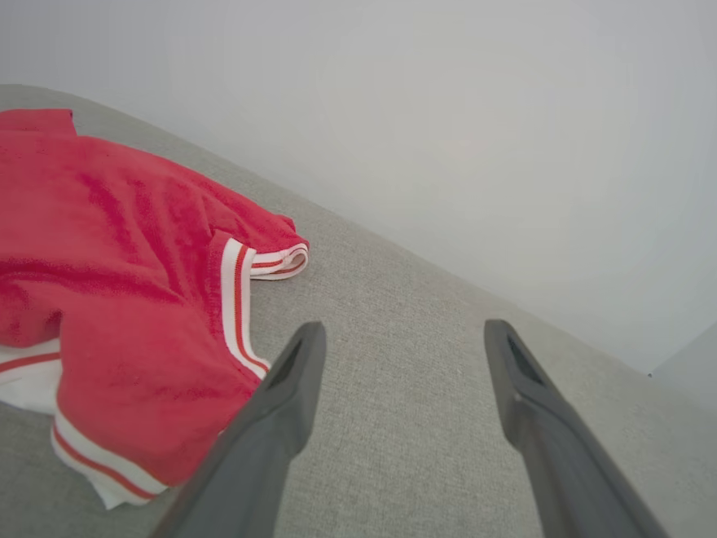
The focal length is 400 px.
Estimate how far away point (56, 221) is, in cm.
17.3
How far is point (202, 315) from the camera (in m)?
0.209
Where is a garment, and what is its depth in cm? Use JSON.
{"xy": [81, 255], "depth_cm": 16.4}
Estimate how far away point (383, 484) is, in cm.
21.2
